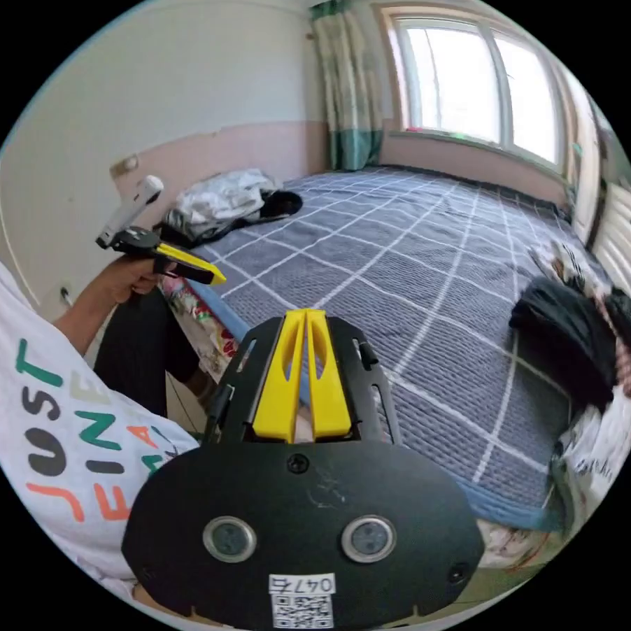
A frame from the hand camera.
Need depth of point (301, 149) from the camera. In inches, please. It's roughly 63.0 in from the lens.
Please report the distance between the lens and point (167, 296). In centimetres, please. Its depth is about 56.1 cm.
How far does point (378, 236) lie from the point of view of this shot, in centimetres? It's 61.8 cm away.
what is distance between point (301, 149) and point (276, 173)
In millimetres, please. Around 424 mm.
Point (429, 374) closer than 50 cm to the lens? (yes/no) yes
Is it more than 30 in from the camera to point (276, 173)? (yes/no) yes
